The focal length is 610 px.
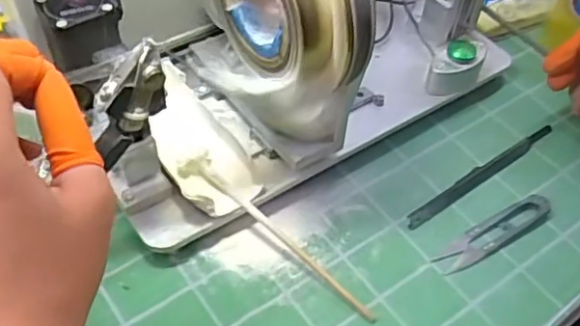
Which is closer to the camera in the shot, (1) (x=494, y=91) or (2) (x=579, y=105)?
(2) (x=579, y=105)

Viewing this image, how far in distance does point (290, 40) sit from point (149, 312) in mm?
188

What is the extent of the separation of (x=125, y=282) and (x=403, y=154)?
0.736 ft

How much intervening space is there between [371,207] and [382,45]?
0.512ft

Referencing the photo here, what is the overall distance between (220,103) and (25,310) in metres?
0.253

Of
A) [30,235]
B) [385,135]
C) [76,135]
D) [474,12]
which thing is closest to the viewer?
[30,235]

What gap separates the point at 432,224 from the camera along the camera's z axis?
17.09 inches

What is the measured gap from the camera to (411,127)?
48.4cm

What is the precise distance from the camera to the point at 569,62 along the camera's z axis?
44.9 centimetres

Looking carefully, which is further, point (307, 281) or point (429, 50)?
point (429, 50)

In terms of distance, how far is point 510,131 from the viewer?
0.494 metres

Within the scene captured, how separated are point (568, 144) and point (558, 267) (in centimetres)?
11.8

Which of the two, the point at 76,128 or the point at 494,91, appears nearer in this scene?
the point at 76,128

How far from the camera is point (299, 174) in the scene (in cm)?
42.7

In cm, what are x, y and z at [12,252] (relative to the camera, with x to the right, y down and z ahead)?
(-11.0, 3.5, 24.5)

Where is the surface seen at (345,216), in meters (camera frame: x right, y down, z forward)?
(0.040, 0.038, 0.435)

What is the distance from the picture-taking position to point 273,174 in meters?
0.438

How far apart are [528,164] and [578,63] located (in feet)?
0.274

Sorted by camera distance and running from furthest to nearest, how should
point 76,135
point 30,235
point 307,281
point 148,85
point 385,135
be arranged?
1. point 385,135
2. point 307,281
3. point 148,85
4. point 76,135
5. point 30,235

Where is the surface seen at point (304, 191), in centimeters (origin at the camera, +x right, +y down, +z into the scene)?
(1.1, 2.1, 44.5)

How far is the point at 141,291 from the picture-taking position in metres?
0.391

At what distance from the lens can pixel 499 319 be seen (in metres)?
0.390

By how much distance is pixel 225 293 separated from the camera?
0.393 m
